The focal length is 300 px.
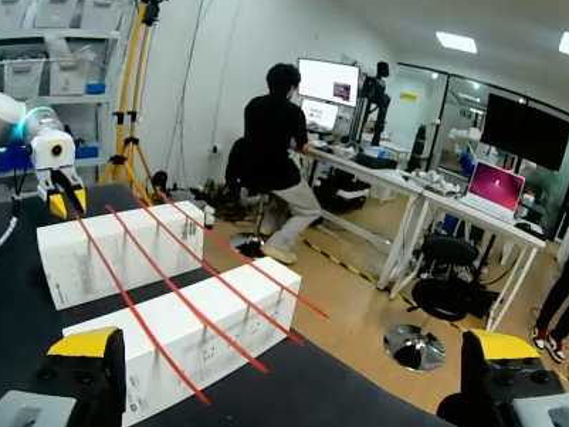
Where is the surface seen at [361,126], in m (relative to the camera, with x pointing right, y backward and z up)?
(0.835, -3.104, 0.945)

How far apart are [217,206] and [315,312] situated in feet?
4.737

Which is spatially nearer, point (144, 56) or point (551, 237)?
point (144, 56)

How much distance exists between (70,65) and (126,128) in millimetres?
907

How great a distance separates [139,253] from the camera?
1.383ft

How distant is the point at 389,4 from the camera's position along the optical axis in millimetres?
3083

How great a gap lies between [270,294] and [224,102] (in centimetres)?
293.7

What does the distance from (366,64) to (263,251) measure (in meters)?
4.165

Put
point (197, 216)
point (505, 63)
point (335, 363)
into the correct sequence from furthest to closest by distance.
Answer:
1. point (505, 63)
2. point (197, 216)
3. point (335, 363)

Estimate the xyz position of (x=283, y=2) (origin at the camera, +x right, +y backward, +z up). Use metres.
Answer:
(-0.037, -2.882, 2.476)

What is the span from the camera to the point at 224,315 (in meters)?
0.285

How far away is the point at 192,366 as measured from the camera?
0.271m

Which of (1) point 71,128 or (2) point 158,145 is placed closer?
(1) point 71,128

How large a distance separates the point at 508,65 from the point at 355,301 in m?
4.654

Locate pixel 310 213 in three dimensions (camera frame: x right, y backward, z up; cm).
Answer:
(17.3, -203.5, 0.0)

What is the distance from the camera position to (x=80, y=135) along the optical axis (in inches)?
75.54

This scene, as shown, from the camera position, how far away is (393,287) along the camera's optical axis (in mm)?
1857

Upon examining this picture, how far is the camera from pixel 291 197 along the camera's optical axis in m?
1.947

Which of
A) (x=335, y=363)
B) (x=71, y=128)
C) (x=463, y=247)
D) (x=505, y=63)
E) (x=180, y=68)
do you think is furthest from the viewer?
(x=505, y=63)

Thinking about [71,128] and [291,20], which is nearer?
[71,128]

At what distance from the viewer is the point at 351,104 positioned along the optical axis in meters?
2.328

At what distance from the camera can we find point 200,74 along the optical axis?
8.450 ft

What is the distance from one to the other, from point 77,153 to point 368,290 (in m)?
2.151
